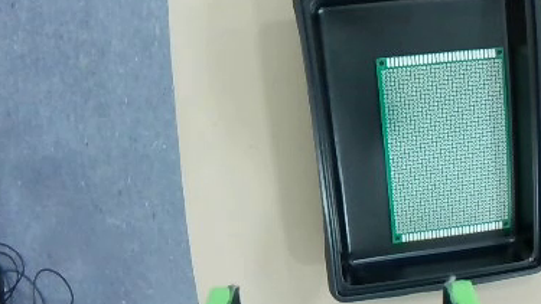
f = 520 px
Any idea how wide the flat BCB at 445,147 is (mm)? 82
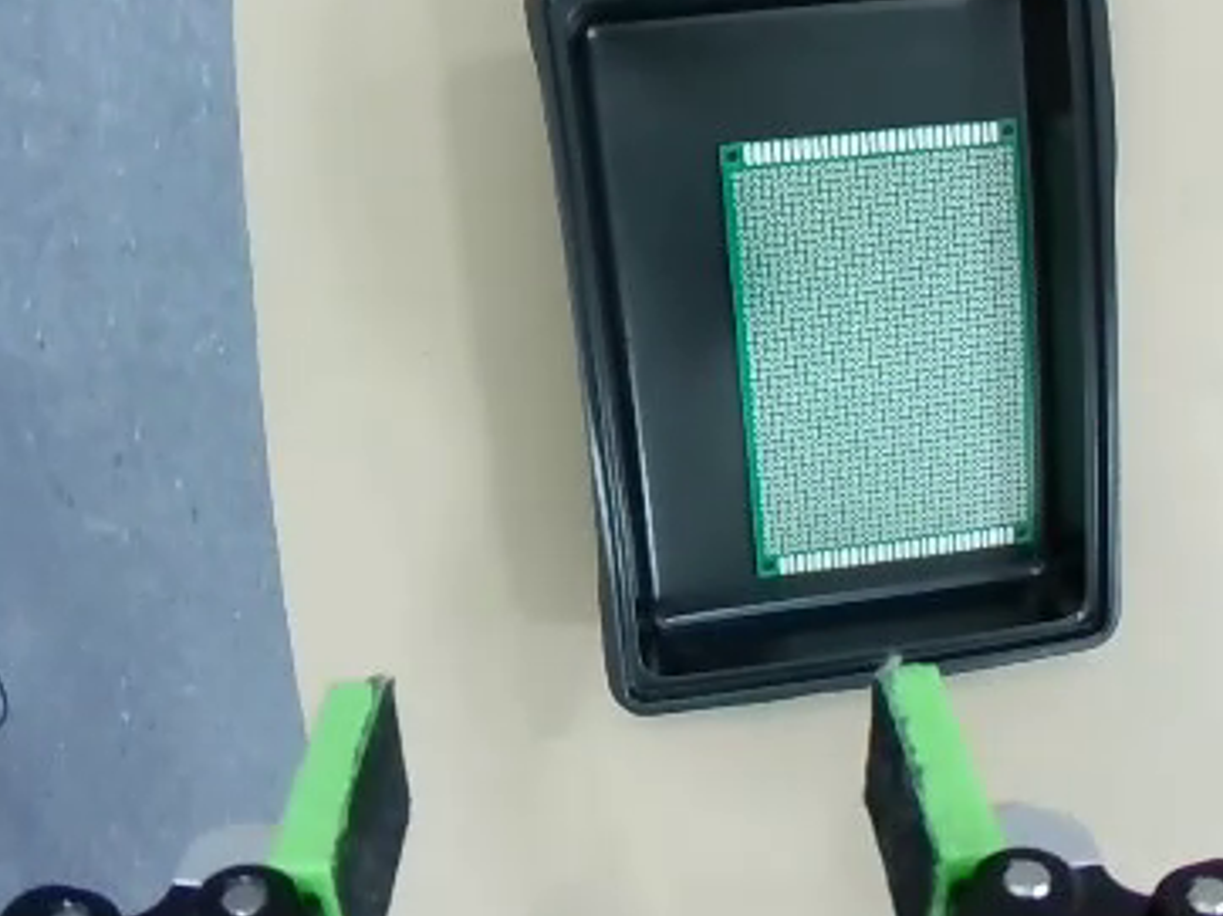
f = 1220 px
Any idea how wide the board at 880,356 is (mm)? 82
